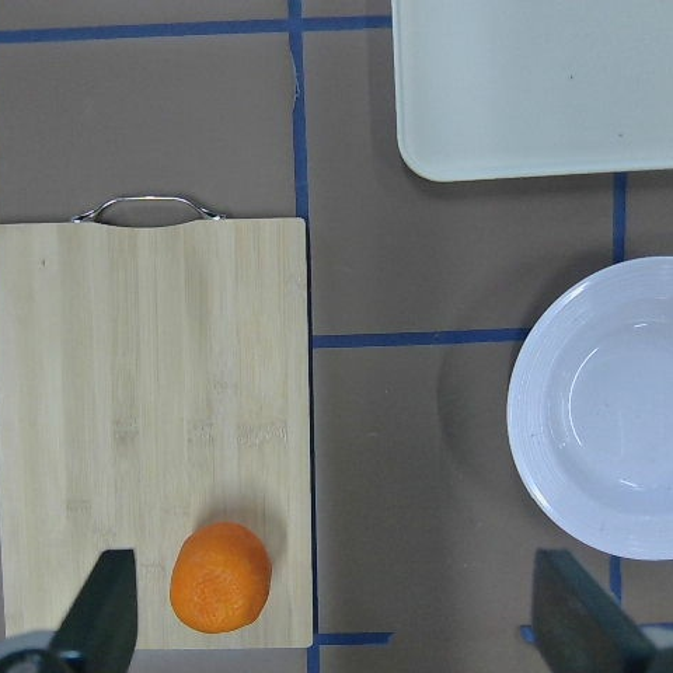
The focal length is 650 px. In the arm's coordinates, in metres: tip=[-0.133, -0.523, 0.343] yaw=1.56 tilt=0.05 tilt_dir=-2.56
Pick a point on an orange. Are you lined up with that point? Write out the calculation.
Orange: pixel (222, 568)
Where the gripper would land: (305, 382)
Error right in the image ≈ -0.059 m
Error up in the image ≈ -0.121 m
Image right, in the arm's axes = (cos(yaw), sin(yaw)) = (cos(1.56), sin(1.56)) = (0.011, 1.000)
Image up, in the arm's axes = (-sin(yaw), cos(yaw)) = (-1.000, 0.011)
Move = error right × image right + error up × image up = -0.059 × (0.011, 1.000) + (-0.121) × (-1.000, 0.011) = (0.120, -0.060) m
Goal = tip + move = (-0.133, -0.523) + (0.120, -0.060) = (-0.013, -0.583) m
Distance to move = √(0.120² + (-0.060)²) = 0.134 m
Lined up (within 0.02 m)? 0.134 ≥ 0.02, so no
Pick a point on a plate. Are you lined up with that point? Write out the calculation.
Plate: pixel (614, 398)
Where the gripper would land: (305, 382)
Error right in the image ≈ 0.240 m
Error up in the image ≈ -0.014 m
Image right, in the arm's axes = (cos(yaw), sin(yaw)) = (cos(1.56), sin(1.56)) = (0.011, 1.000)
Image up, in the arm's axes = (-sin(yaw), cos(yaw)) = (-1.000, 0.011)
Move = error right × image right + error up × image up = 0.240 × (0.011, 1.000) + (-0.014) × (-1.000, 0.011) = (0.017, 0.240) m
Goal = tip + move = (-0.133, -0.523) + (0.017, 0.240) = (-0.116, -0.283) m
Distance to move = √(0.017² + 0.240²) = 0.241 m
Lined up (within 0.02 m)? 0.241 ≥ 0.02, so no
